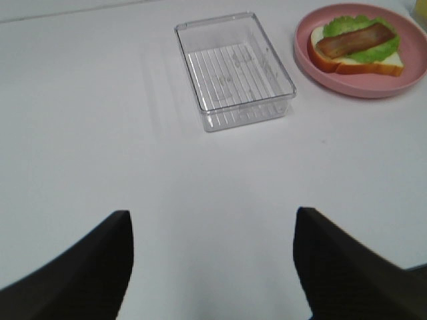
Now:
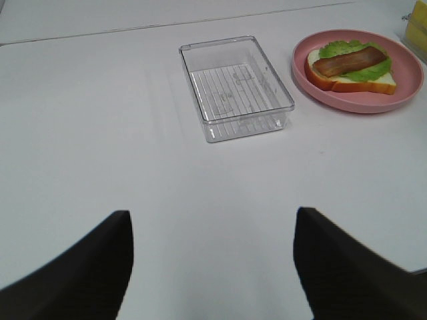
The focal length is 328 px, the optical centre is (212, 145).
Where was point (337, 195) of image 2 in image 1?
[339, 186]
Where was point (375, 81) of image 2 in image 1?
[382, 62]
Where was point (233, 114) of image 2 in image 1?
[233, 101]
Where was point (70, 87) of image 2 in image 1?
[60, 71]
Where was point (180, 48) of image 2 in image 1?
[176, 27]
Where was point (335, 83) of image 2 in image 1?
[340, 64]
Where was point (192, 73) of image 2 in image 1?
[189, 55]
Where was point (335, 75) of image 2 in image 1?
[340, 56]
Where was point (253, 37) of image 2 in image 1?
[253, 14]
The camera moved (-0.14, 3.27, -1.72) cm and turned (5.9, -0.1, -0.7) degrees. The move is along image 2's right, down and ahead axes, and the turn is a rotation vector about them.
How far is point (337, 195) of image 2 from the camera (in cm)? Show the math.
Match in image 1: (339, 186)
Lens distortion: small
With the camera's turn undone = (339, 186) rotated by (-5.9, 0.1, 0.7) degrees = (341, 223)
Parallax in y = 223 - 195 = 28 px
Pixels from centre = 223 - 145 = 78 px
Depth = (focal length × move down - pixels from centre × move ahead) / parallax = (328 × 3.27 - 78 × (-1.72)) / 28 = (1072.56 - (-134.16)) / 28 = 1206.72 / 28 = 43.1 cm
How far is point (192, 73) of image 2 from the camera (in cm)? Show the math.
Match in image 1: (189, 55)
Lens distortion: small
With the camera's turn undone = (189, 55) rotated by (-5.9, 0.1, 0.7) degrees = (191, 90)
Parallax in y = 90 - 73 = 17 px
Pixels from centre = 90 - 145 = -55 px
Depth = (focal length × move down - pixels from centre × move ahead) / parallax = (328 × 3.27 - (-55) × (-1.72)) / 17 = (1072.56 - 94.6) / 17 = 977.96 / 17 = 57.5 cm
